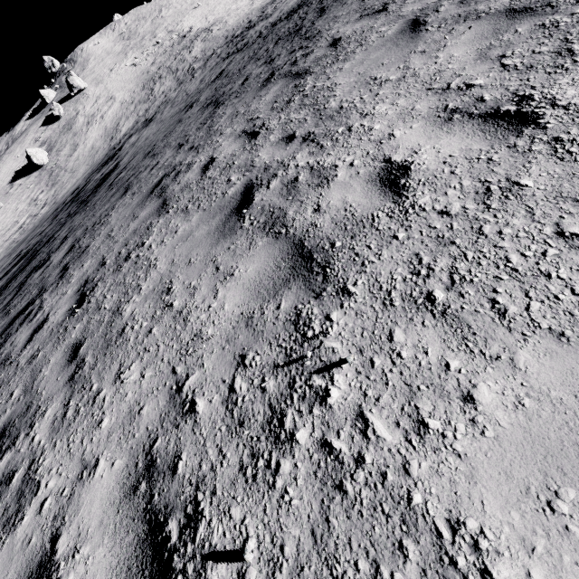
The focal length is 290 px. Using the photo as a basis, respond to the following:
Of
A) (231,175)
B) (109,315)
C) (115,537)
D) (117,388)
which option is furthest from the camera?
(231,175)

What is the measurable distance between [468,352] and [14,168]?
2253 inches

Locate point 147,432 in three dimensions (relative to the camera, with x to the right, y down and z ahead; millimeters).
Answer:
(-1091, 1105, 2230)

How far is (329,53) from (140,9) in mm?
83670

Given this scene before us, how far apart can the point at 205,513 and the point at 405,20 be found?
24.0 ft

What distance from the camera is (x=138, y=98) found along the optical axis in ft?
114

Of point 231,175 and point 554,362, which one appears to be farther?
point 231,175

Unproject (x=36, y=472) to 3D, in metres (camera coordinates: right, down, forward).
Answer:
(-2.22, 1.61, 2.54)

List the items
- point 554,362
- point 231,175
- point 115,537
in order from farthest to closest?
point 231,175
point 115,537
point 554,362

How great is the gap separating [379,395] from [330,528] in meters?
0.67

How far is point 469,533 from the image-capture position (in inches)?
45.6

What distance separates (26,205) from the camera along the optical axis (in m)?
32.0

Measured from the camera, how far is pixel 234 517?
62.6 inches

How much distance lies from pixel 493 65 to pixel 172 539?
4980 mm

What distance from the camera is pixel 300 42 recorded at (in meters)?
8.34

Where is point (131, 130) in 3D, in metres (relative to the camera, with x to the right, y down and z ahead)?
(-15.09, -15.18, 27.67)

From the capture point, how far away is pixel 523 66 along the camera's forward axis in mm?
2852

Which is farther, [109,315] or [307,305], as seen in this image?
[109,315]

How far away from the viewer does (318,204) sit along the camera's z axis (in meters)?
2.98

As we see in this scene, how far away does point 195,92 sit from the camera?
1681cm

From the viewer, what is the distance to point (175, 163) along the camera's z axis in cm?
729

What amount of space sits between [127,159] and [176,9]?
62620 millimetres
